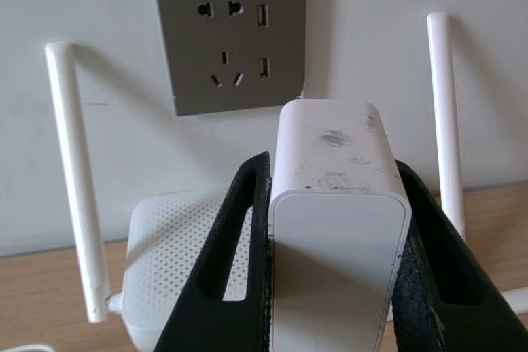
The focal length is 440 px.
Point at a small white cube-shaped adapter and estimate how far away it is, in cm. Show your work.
Location: (339, 208)
Edges: (269, 229), (406, 235)
Span in the image = √((406 − 269)² + (235 − 229)²) = 137 px
Actual span ≈ 2.9 cm
Depth = focal length × actual span ÷ span in the image = 440 × 2.9 ÷ 137 = 9.3 cm
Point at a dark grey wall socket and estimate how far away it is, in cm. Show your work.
Location: (234, 5)
Edges: (164, 42), (304, 35)
Span in the image = √((304 − 164)² + (42 − 35)²) = 140 px
Actual span ≈ 8.7 cm
Depth = focal length × actual span ÷ span in the image = 440 × 8.7 ÷ 140 = 27.3 cm
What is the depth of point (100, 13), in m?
0.255
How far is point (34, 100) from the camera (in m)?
0.275
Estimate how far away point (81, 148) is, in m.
0.261
